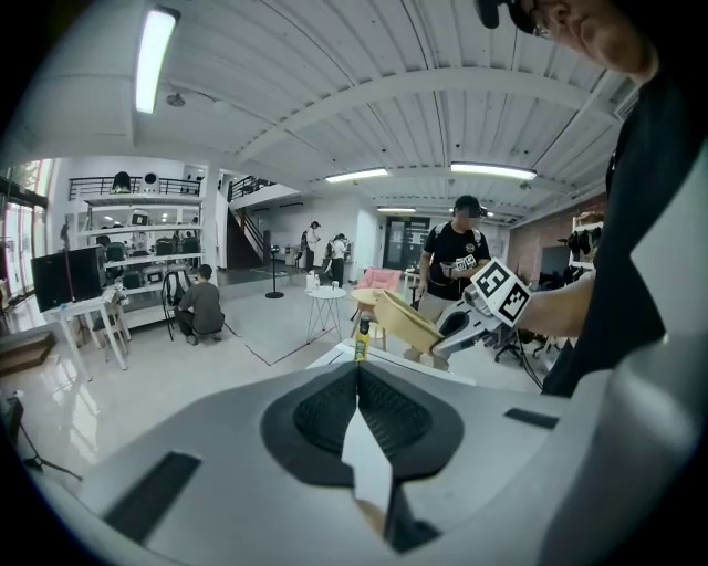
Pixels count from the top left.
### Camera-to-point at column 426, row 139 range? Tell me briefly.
About 1.86 m from the camera.

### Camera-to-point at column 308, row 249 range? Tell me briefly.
About 4.72 m from the camera.

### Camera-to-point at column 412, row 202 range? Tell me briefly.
About 4.56 m from the camera.

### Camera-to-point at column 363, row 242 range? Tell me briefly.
About 5.05 m from the camera.

